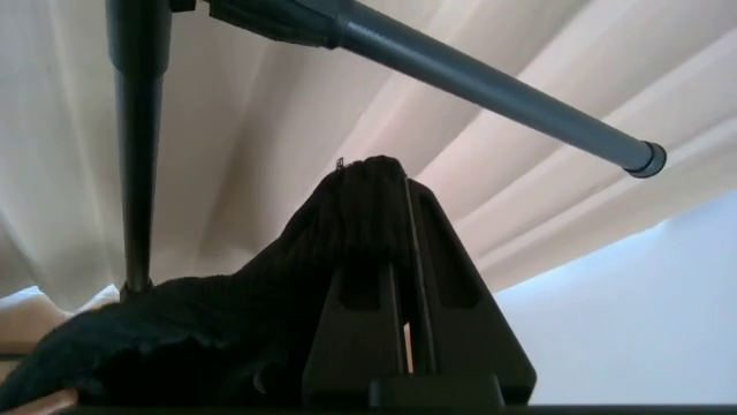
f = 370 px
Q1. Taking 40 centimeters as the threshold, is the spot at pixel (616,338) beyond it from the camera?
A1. Yes

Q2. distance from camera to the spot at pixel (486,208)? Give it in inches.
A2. 30.0 inches

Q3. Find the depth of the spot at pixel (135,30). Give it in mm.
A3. 145 millimeters

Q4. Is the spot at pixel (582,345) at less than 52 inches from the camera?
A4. Yes

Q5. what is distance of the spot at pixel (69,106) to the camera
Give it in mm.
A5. 464 millimeters

